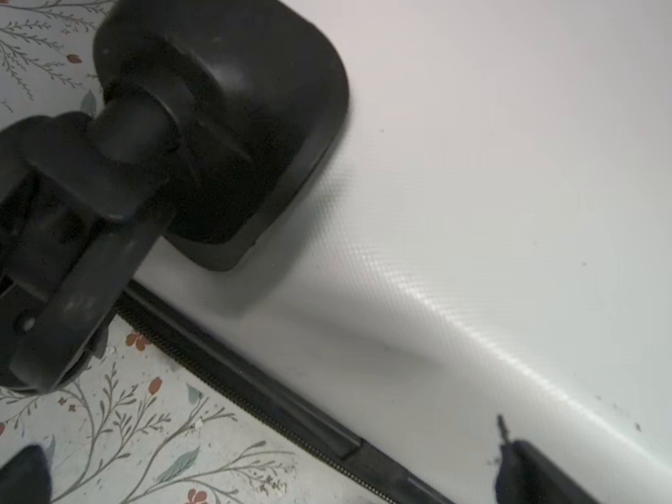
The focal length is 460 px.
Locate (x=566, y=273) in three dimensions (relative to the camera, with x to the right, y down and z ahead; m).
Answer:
(0.063, 0.005, 0.139)

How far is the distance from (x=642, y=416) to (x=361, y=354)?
7.4 centimetres

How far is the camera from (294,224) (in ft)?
0.365

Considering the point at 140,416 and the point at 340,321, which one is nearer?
the point at 340,321

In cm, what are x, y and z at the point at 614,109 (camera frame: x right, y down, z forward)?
(10.2, -5.0, 18.1)

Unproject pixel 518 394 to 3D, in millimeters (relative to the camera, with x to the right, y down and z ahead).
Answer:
(44, 32, 123)

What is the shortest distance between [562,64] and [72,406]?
28.3 cm

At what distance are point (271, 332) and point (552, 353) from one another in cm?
7.3

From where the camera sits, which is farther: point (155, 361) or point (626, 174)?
point (155, 361)

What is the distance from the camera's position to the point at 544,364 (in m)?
0.124

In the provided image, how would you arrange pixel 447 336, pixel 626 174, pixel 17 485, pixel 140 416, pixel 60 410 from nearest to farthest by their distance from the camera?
pixel 17 485
pixel 447 336
pixel 626 174
pixel 60 410
pixel 140 416

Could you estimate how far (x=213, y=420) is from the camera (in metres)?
0.288

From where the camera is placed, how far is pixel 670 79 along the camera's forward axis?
21.5 cm

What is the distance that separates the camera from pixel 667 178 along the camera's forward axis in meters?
0.183

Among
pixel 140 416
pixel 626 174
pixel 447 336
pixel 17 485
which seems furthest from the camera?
pixel 140 416

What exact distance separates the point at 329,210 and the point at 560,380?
0.229 feet

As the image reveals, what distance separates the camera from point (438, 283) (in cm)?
11.6

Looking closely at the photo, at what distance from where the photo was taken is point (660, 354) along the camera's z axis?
14.7cm

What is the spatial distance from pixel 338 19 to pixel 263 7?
0.092ft

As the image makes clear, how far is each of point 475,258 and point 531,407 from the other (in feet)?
0.120

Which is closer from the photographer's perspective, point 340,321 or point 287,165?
point 287,165

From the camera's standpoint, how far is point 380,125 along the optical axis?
120 millimetres

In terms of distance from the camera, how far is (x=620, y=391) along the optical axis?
134mm
